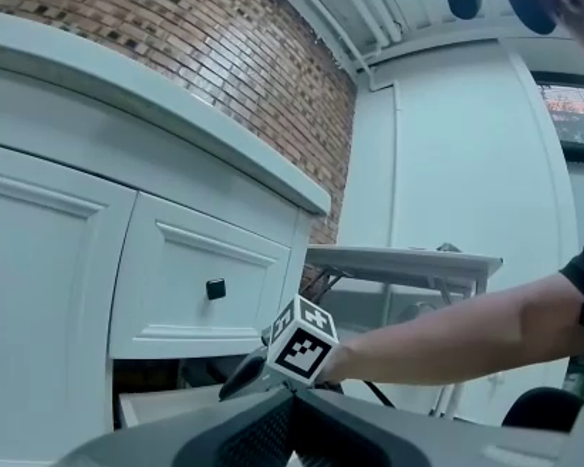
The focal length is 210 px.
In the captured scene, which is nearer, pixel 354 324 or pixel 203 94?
pixel 203 94

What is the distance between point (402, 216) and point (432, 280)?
21.55 inches

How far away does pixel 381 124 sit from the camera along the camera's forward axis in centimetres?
144.8

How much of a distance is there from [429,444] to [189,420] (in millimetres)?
87

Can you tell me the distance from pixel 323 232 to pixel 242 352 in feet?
3.29

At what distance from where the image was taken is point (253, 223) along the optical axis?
37.7 centimetres

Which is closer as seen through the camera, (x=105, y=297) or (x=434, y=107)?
(x=105, y=297)

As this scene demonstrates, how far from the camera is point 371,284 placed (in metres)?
1.12

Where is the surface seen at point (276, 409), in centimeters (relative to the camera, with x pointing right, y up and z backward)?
(-0.6, -7.6, -7.3)

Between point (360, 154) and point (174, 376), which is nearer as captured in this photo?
point (174, 376)

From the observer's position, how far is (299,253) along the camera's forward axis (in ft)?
1.48

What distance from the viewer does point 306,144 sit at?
1184mm

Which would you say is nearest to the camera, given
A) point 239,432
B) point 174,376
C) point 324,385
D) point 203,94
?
point 239,432

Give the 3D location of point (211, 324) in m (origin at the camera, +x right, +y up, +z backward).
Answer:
(-0.134, -0.146, -0.315)

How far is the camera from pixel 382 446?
42 millimetres

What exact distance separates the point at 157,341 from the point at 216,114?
0.34 metres

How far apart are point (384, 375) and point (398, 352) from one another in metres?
0.04

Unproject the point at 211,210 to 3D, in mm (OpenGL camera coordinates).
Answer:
(-125, 38, -324)

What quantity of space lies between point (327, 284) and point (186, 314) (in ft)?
3.10

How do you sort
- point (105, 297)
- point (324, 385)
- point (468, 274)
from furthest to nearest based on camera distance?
point (468, 274) > point (324, 385) > point (105, 297)

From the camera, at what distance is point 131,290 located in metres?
0.23

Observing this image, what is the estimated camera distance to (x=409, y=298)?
0.99 meters

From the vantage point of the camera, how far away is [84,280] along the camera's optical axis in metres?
0.19
